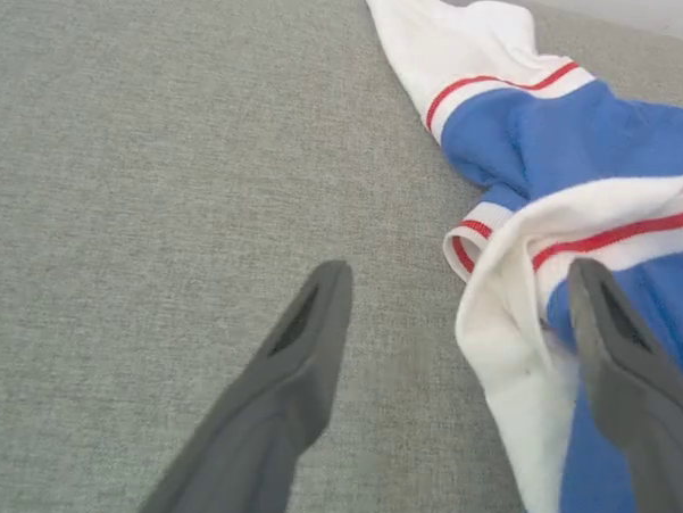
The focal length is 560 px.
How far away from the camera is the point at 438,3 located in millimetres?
299

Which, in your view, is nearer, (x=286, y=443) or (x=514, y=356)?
(x=286, y=443)

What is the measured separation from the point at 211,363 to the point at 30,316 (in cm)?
5.7

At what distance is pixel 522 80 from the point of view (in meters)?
0.263

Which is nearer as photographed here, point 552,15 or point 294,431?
point 294,431

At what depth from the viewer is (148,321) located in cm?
20.1

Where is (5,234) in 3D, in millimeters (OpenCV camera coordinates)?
(-109, -8, 215)

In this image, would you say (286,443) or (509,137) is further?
(509,137)

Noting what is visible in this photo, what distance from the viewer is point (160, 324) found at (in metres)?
0.201

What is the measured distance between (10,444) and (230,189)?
10.1 centimetres

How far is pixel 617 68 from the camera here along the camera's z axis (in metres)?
0.305

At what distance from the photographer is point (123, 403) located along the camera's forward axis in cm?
18.9

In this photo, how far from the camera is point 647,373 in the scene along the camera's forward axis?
2.87 inches

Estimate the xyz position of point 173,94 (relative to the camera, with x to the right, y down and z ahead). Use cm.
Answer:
(-7.0, -6.8, 25.4)

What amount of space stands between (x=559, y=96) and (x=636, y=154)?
4.9 centimetres

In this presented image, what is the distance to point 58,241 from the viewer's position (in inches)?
8.45

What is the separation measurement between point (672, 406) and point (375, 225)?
0.527 feet
